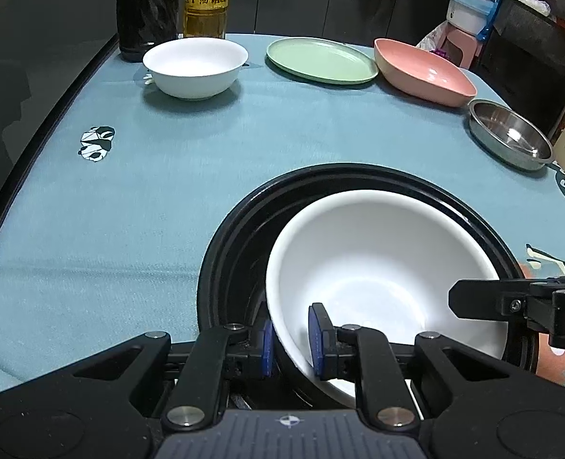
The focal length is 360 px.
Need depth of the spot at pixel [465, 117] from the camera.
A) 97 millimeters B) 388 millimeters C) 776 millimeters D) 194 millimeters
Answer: B
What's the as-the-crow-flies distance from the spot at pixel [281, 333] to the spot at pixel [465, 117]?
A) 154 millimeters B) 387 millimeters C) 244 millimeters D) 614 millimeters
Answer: B
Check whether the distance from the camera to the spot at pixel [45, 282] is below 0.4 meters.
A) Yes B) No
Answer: A
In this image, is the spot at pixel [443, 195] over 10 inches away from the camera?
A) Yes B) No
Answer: B
